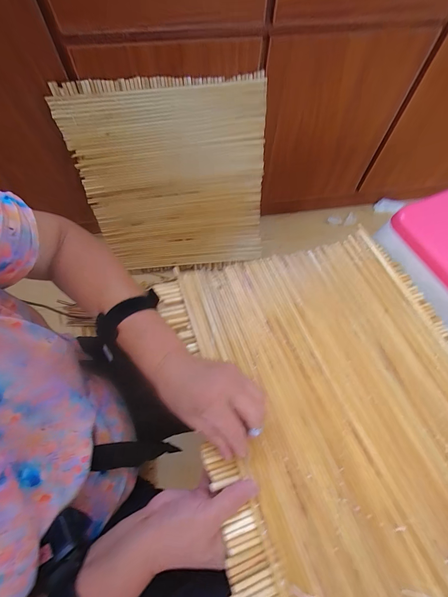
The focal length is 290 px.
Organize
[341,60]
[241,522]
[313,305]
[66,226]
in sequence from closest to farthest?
[241,522]
[66,226]
[313,305]
[341,60]

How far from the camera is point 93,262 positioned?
13.69 inches

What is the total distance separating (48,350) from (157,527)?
20.2 centimetres

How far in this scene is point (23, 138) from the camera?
63.5cm

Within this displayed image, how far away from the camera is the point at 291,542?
0.265m

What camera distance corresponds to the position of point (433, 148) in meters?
0.905

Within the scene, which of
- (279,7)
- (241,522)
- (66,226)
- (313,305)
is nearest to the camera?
(241,522)

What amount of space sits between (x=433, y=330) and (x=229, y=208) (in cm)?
56.2

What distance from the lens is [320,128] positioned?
2.545ft

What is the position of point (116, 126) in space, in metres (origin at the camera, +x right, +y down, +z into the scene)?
(-0.231, -0.371, 0.618)

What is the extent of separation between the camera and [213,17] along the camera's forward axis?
1.674 feet

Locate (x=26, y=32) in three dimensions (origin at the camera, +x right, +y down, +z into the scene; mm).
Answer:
(-341, -458, 494)

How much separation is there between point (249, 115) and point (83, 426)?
0.684 meters

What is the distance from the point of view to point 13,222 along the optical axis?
11.06 inches

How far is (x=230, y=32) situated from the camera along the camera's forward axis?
0.534m

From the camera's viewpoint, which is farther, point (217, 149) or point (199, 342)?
point (217, 149)

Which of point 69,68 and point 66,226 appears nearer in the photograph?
point 66,226

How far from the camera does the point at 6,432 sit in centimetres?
24.6

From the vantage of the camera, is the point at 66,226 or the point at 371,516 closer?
the point at 371,516

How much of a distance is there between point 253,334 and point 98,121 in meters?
0.563

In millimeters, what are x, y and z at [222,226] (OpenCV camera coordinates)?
(-5, -209, 838)

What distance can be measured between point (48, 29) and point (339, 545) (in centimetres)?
83.9

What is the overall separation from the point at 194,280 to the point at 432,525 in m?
0.394
